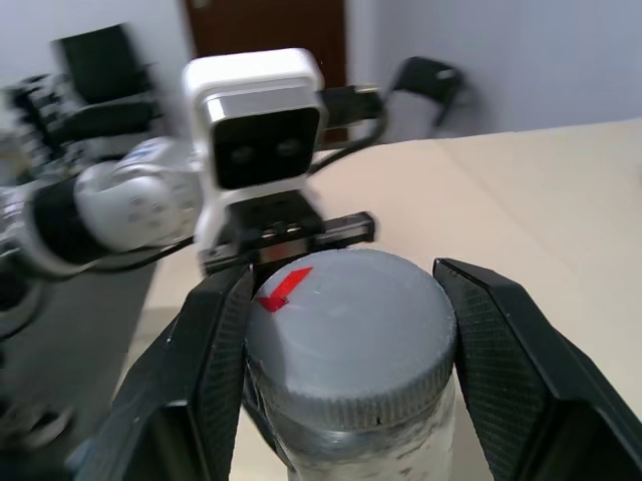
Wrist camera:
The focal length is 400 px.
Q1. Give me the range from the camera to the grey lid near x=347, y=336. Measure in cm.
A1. 8.1cm.

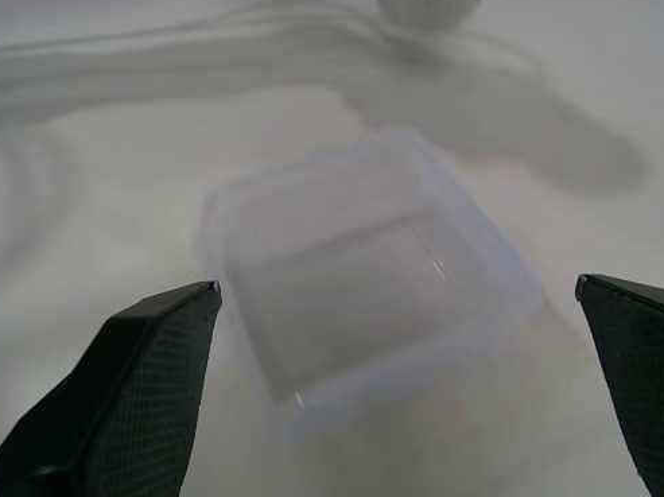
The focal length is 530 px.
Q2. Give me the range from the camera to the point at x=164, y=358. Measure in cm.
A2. 7.7cm.

